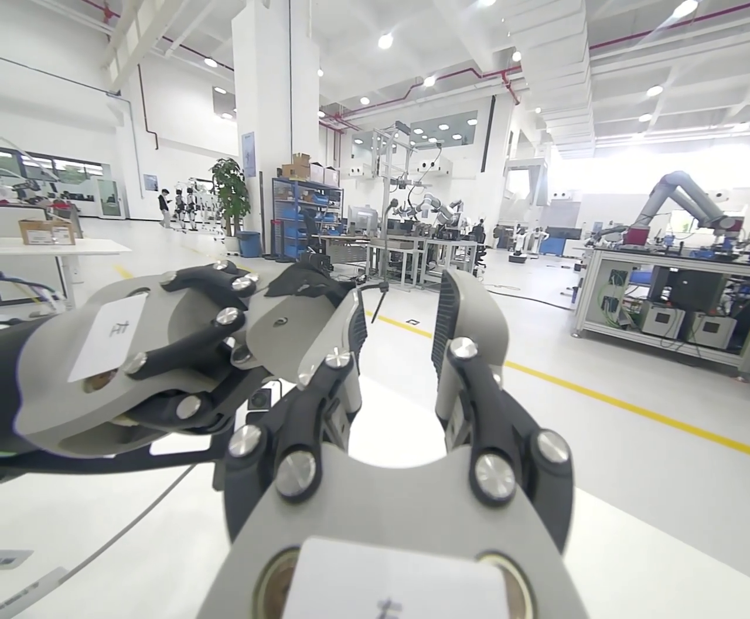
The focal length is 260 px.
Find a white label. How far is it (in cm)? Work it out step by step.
Position in the image: (340, 579)
Endpoints: (293, 578), (503, 578)
Size in pixels = 503 − 293 = 210 px
Actual size ≈ 3.5 cm
Depth = focal length × actual size / size in pixels = 260 × 3.5 / 210 = 4.3 cm
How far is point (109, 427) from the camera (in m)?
0.108
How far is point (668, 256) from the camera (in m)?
2.459
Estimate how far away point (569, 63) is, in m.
4.002
